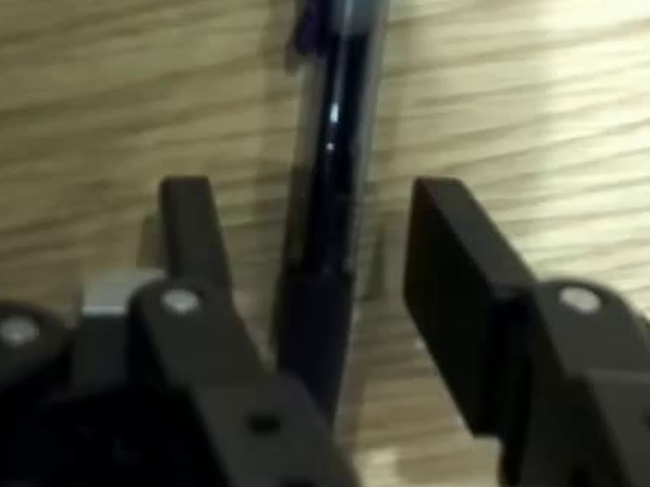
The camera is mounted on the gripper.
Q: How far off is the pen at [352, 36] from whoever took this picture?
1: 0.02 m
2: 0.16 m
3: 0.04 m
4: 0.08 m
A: 2: 0.16 m
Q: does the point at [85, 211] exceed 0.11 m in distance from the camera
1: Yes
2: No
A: 1: Yes
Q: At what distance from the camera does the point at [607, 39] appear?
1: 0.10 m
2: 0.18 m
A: 2: 0.18 m
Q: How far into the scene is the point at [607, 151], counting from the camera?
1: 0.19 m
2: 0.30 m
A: 1: 0.19 m
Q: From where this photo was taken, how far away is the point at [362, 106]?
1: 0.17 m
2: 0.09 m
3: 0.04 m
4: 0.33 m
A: 1: 0.17 m
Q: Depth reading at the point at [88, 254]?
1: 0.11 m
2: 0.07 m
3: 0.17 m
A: 3: 0.17 m
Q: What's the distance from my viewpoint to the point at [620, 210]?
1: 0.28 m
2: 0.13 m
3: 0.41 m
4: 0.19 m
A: 4: 0.19 m
